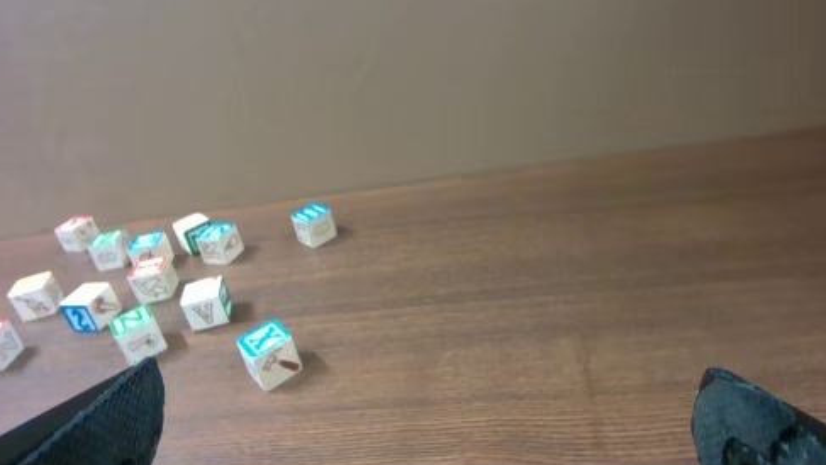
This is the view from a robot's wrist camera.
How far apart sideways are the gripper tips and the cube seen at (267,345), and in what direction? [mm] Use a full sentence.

Centering the tool tip on the cube seen at (267,345) calls for a sideways translation of 108 millimetres to the left.

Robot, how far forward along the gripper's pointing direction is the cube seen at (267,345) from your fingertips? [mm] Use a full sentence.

The approach-axis offset between the TCP and the cube seen at (267,345) is 215 millimetres.

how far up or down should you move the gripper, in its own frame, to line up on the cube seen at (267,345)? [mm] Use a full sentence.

For the arm to point straight at the cube seen at (267,345), its up/down shift in the gripper's own frame is 171 millimetres down.

